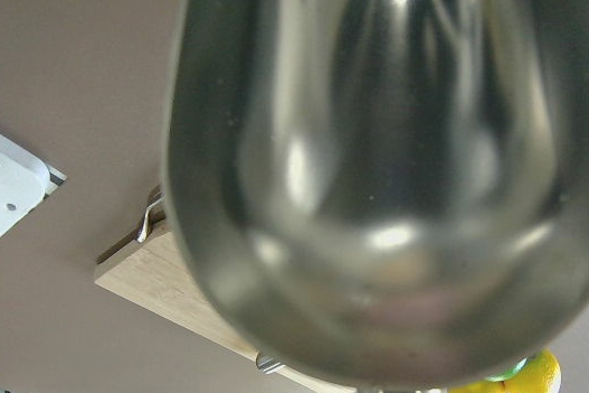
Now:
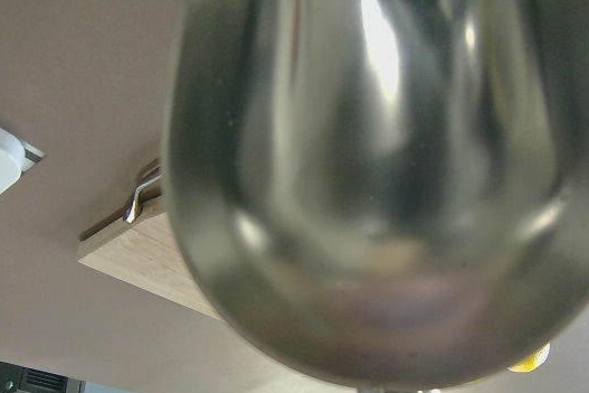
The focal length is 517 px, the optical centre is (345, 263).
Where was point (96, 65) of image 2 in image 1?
[111, 91]
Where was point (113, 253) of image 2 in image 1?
[126, 273]
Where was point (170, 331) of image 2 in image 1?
[182, 364]
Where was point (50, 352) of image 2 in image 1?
[69, 385]
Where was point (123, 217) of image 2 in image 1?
[135, 238]
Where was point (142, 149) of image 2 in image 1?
[152, 170]
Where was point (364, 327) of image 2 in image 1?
moved
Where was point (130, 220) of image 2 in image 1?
[141, 239]
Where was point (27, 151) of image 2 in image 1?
[51, 175]
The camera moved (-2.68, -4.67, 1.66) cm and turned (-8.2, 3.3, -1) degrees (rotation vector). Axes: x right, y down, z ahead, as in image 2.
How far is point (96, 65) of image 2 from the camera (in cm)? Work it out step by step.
In image 1: (111, 91)
Lens distortion: small
With the camera's turn undone = (111, 91) rotated by (8.2, -3.3, 1) degrees = (62, -7)
Parallax in y = -7 - 65 = -72 px
Pixels from centre = -7 - 263 = -270 px
Depth = (focal length · move down - pixels from centre · move ahead) / parallax = (517 · (-4.67) - (-270) · 1.66) / (-72) = (-2414.39 - (-448.2)) / (-72) = -1966.19 / (-72) = 27.3 cm
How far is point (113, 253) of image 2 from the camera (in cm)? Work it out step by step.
In image 1: (126, 273)
Lens distortion: small
With the camera's turn undone = (126, 273) rotated by (8.2, -3.3, 1) degrees = (88, 194)
Parallax in y = 194 - 253 = -59 px
Pixels from centre = 194 - 263 = -69 px
Depth = (focal length · move down - pixels from centre · move ahead) / parallax = (517 · (-4.67) - (-69) · 1.66) / (-59) = (-2414.39 - (-114.54)) / (-59) = -2299.85 / (-59) = 39.0 cm
